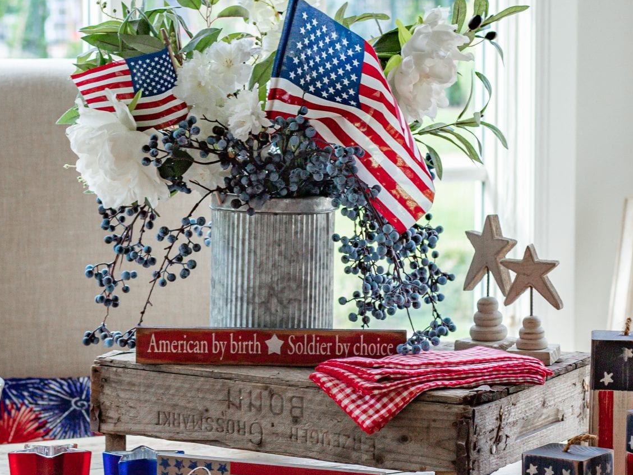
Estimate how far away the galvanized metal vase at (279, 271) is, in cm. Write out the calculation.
Opposite edges: (273, 199), (273, 329)
Physical size ≈ 12.8 cm
Size in the image = 329 - 199 = 130 px
Focal length ≈ 1550 px
Distance from the camera = focal length × physical size / size in the image = 1550 × 12.8 / 130 = 152.6 cm
